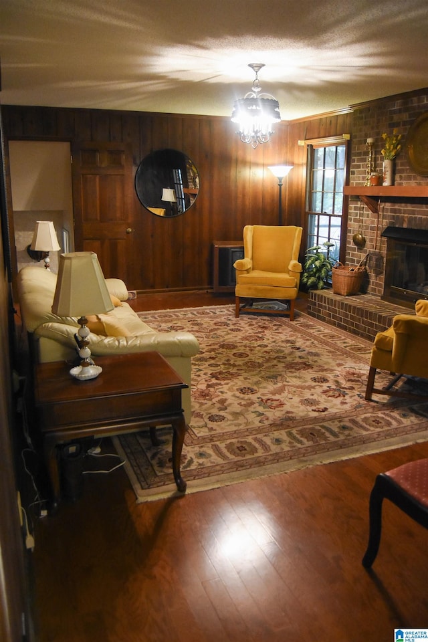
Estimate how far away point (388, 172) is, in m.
5.949
